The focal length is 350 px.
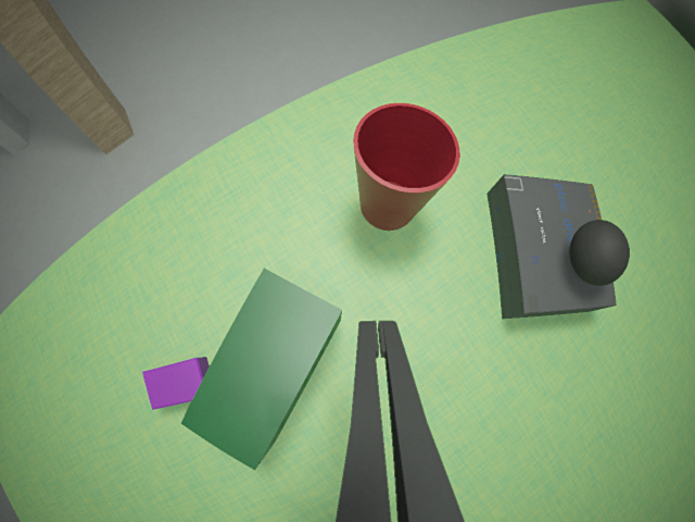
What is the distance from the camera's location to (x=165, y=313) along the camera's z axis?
29.1 cm

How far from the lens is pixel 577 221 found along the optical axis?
0.280 metres

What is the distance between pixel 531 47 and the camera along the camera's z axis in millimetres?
402

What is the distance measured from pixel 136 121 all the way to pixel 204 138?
0.410 metres

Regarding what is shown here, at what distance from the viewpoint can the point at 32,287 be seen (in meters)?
0.289

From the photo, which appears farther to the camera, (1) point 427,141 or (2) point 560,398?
(2) point 560,398

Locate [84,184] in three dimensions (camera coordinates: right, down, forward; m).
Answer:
(-1.166, -0.339, 1.196)

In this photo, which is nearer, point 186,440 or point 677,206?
point 186,440

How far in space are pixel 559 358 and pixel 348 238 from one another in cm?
24.2

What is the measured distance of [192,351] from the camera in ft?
0.928

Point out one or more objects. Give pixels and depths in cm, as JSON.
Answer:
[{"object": "cup", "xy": [402, 161], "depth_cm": 29.3}, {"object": "ball", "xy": [599, 252], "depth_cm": 22.1}, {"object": "block", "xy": [262, 369], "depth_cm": 20.6}, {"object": "box", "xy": [542, 246], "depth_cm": 27.2}]

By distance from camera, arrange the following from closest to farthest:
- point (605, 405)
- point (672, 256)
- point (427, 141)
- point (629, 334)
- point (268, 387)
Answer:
point (268, 387), point (427, 141), point (605, 405), point (629, 334), point (672, 256)

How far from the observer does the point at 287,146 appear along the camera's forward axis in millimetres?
338

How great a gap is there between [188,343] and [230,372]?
0.349ft

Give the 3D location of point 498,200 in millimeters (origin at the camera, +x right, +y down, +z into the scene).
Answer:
(143, -57, 303)

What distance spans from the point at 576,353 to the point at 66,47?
4.861 feet

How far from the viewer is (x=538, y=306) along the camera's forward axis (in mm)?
258

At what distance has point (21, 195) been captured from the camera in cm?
118.0
